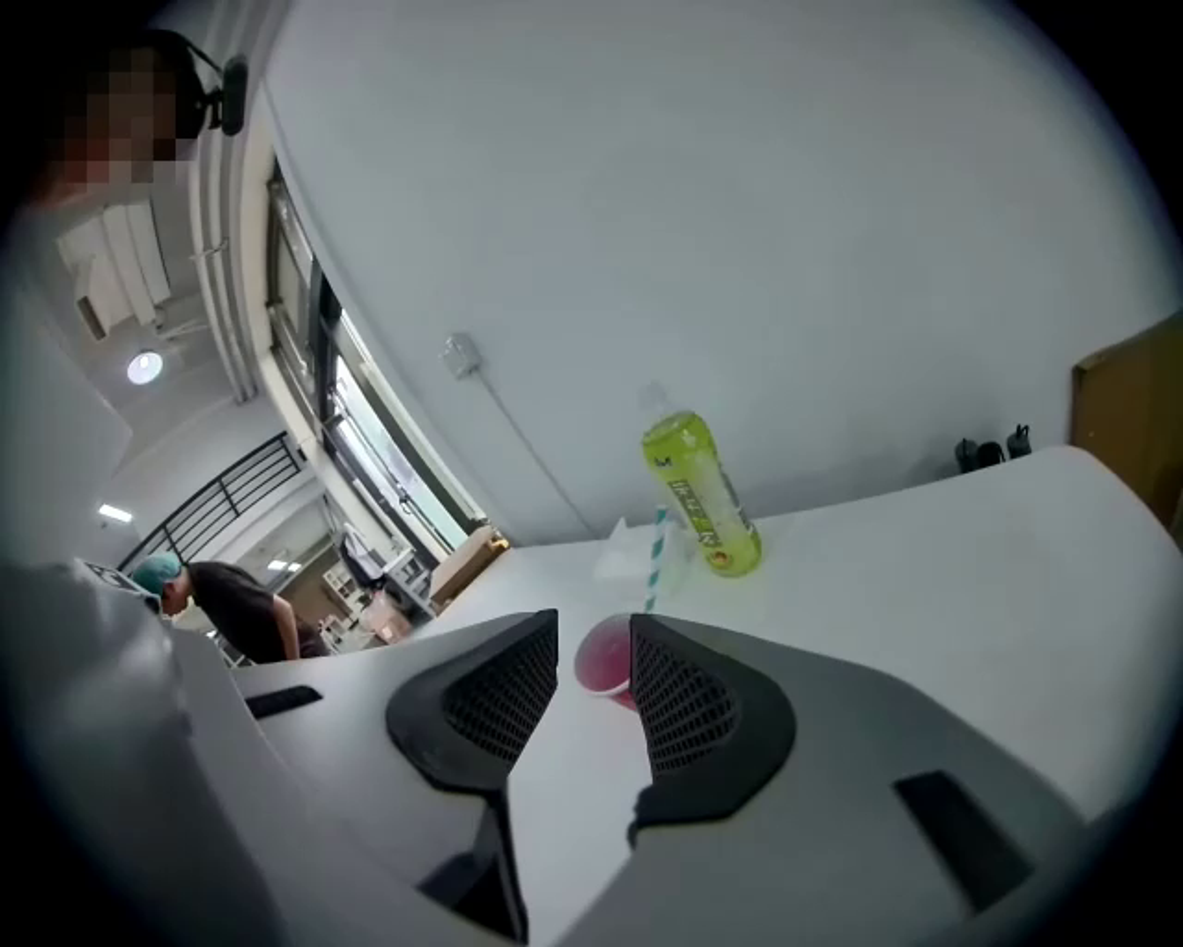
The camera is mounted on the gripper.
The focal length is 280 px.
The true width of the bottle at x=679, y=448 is 0.051 metres.
